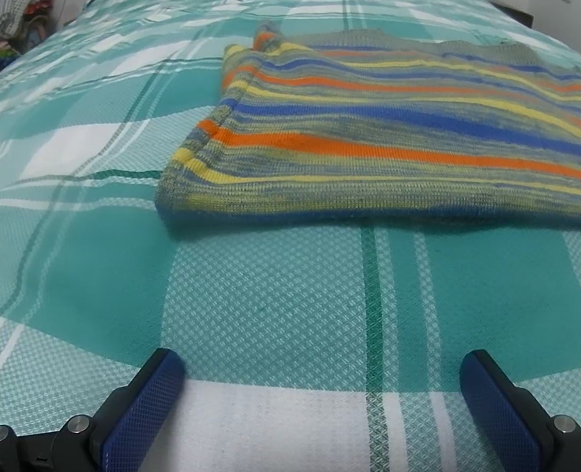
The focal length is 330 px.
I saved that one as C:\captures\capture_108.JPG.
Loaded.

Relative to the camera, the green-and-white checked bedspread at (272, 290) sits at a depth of 4.5 inches.
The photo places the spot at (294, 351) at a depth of 3.9 inches.
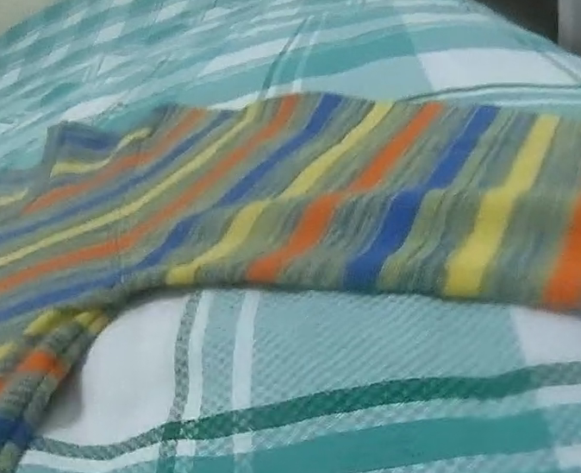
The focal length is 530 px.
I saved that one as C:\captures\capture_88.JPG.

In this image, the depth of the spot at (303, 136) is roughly 10.1 inches.
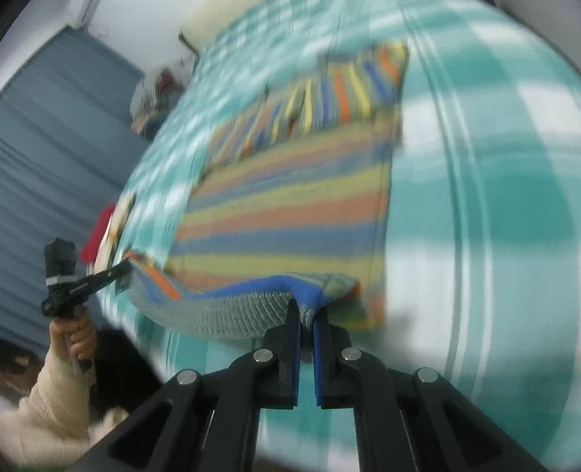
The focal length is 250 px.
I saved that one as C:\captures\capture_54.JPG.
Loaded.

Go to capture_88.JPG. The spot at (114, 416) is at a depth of 5.9 inches.
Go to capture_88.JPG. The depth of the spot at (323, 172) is 8.6 inches.
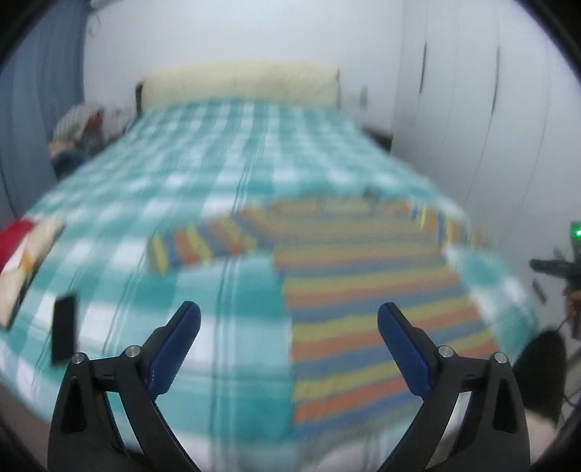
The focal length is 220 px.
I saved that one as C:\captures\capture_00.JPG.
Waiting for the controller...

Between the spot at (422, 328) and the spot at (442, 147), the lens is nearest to the spot at (422, 328).
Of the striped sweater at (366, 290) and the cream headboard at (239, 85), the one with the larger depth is the cream headboard.
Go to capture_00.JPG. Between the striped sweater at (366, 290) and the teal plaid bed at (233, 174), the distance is 20.2 inches.
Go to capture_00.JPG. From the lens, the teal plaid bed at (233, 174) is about 25.7 inches away.
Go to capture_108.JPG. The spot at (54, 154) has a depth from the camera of 8.0 inches.
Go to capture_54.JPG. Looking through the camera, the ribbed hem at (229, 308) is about 6.7 inches away.
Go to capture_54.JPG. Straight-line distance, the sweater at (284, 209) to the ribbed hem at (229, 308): 4.9 inches.
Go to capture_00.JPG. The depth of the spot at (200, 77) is 48.5 inches.
